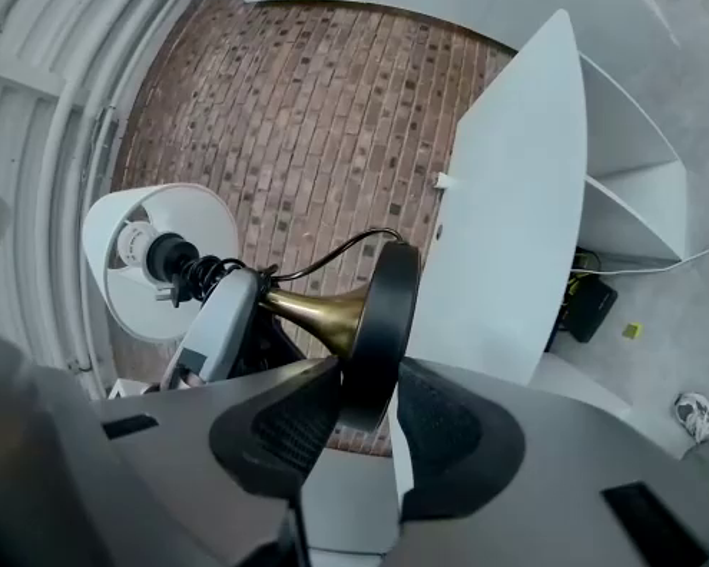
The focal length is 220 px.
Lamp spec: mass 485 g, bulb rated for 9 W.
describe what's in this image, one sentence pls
A two-finger gripper is at the round black base of a lamp with a gold stem and white shade, with white furniture and brickwork behind it.
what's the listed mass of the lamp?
485 g
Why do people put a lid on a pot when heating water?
It traps heat so the water boils sooner.
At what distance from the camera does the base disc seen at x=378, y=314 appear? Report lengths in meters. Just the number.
0.105
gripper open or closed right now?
Closed on an object
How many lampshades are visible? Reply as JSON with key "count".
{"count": 1}
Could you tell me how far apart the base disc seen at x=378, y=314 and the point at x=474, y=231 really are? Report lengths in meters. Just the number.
0.492
